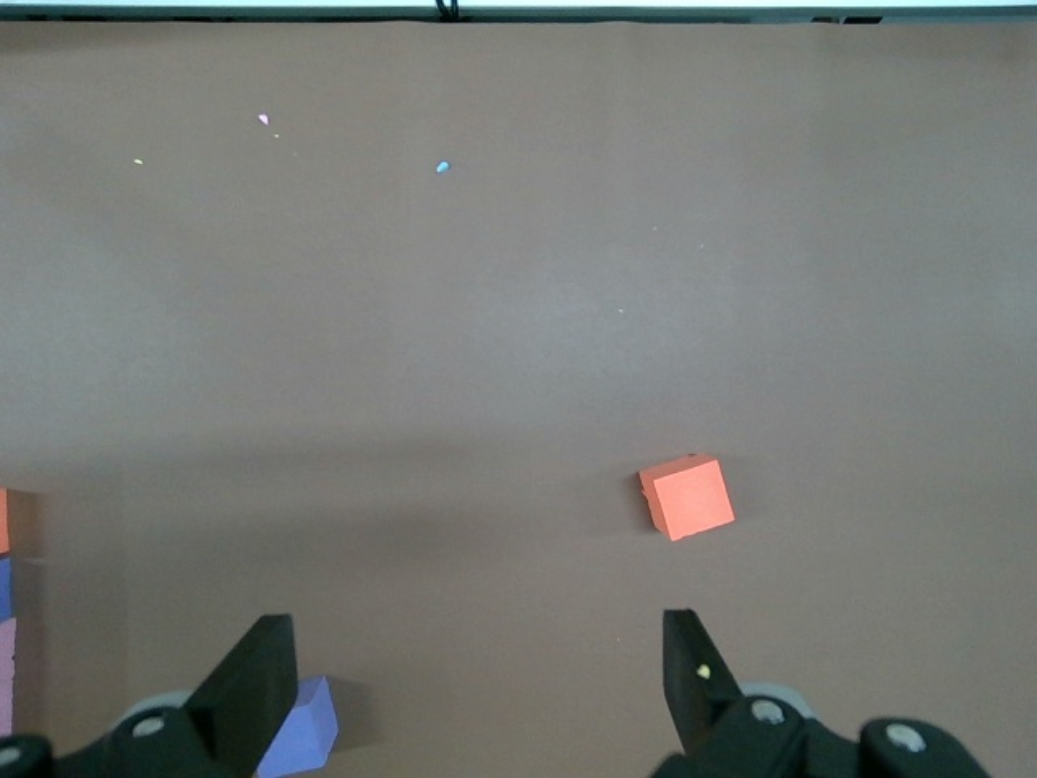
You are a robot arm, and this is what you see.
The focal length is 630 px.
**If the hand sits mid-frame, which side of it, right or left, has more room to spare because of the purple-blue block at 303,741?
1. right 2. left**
1. right

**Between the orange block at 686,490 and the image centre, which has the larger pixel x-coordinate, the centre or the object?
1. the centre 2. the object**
2. the object

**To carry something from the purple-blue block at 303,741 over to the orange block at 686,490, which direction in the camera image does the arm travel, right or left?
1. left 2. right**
2. right

